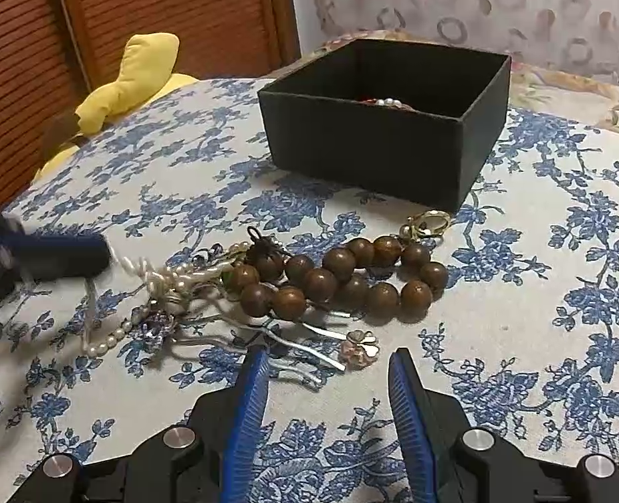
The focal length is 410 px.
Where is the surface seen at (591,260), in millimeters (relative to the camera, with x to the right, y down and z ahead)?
(142, 4, 173)

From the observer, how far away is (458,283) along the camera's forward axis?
17.8 centimetres

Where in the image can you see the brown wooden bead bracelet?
(351, 279)

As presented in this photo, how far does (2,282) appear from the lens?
125mm

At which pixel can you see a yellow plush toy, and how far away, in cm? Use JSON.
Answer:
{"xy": [130, 82], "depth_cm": 61.9}

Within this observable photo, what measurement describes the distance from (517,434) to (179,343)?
14.6cm

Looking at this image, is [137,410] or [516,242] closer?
[137,410]

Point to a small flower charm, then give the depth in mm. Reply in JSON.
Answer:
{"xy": [361, 346], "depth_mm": 160}

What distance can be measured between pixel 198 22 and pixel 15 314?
3.499ft

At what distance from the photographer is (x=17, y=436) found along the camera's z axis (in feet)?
0.484

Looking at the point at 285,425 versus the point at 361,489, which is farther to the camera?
the point at 285,425

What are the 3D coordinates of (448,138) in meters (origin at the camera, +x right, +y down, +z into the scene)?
(0.066, -0.054, 0.183)

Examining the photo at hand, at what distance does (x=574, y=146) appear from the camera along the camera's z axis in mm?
248

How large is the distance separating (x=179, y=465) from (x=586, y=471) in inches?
3.20

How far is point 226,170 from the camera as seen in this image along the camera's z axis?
0.287m

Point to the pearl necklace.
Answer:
(150, 276)

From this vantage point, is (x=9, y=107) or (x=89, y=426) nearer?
(x=89, y=426)

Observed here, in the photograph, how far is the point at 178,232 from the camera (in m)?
0.242

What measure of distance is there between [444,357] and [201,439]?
0.106 metres

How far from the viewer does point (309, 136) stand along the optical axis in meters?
0.238

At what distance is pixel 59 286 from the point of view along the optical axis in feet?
0.734

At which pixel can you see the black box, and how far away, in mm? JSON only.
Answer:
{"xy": [384, 122], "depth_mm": 200}
